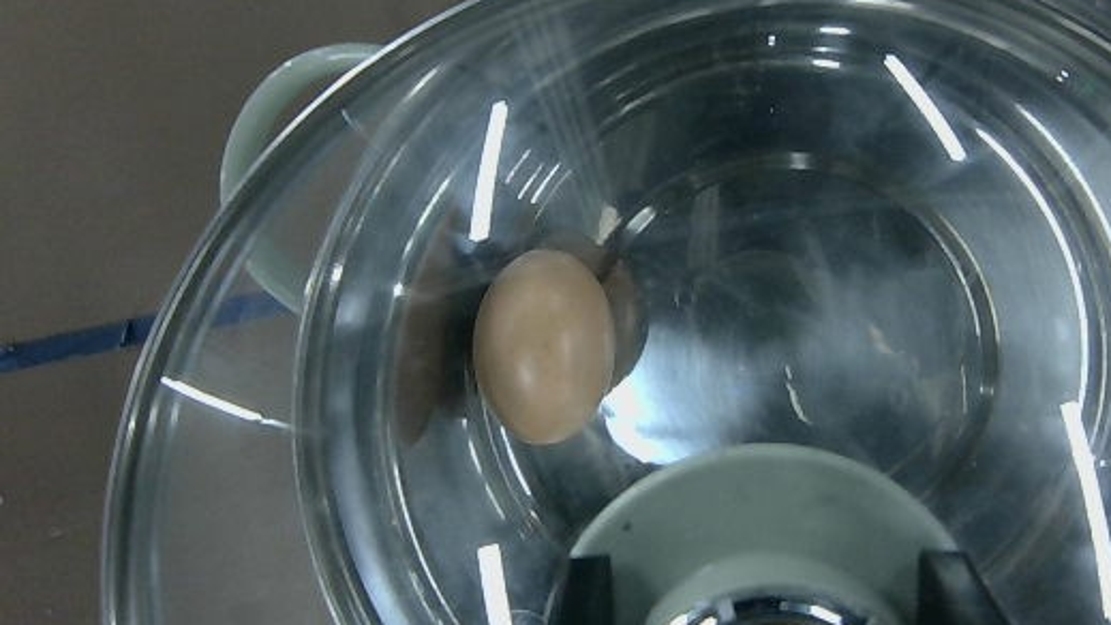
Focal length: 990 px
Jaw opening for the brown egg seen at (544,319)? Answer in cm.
4.1
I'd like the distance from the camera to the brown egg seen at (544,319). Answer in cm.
28.5
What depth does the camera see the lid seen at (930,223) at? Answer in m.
0.291
